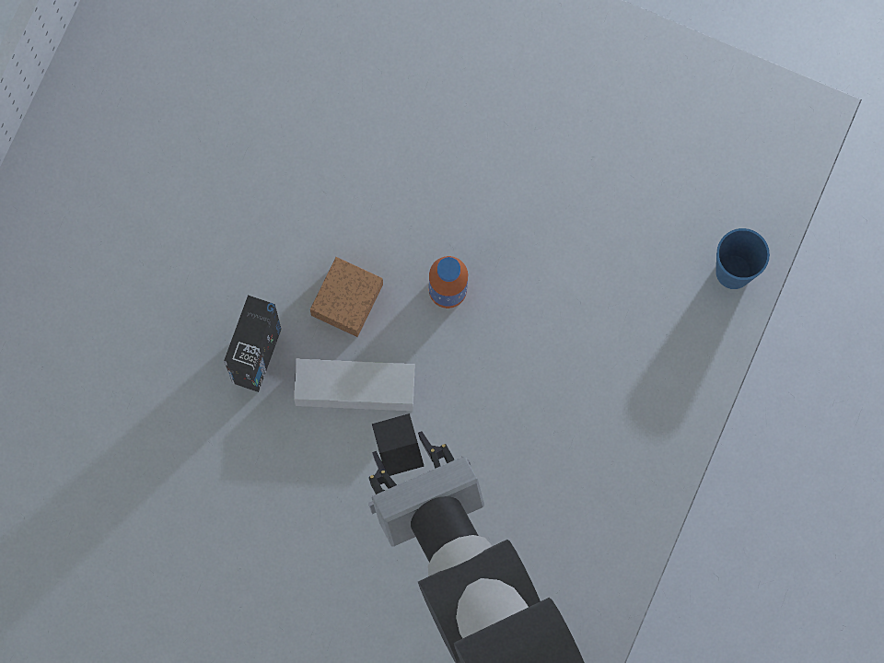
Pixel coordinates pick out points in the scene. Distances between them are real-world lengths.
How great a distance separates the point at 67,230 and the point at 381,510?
660mm

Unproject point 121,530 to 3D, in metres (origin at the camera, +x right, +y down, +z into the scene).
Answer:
(-0.421, 0.262, 3.580)

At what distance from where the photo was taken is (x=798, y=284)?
14.897ft

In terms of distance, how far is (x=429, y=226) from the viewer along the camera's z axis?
144.17 inches

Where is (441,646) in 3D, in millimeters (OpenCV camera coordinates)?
(-1, 411, 3554)

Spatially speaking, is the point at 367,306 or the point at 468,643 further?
the point at 367,306

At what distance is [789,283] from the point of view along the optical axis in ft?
14.899

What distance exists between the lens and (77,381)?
3.617 m

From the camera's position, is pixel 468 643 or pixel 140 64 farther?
pixel 140 64

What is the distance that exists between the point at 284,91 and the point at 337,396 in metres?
0.438

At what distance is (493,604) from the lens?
3.093 metres

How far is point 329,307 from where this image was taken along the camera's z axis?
3.595 m

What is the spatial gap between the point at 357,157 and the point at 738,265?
0.532 m

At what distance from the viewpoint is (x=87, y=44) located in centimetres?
370.6

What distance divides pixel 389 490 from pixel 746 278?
0.575 metres

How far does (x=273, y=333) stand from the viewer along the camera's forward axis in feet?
11.699
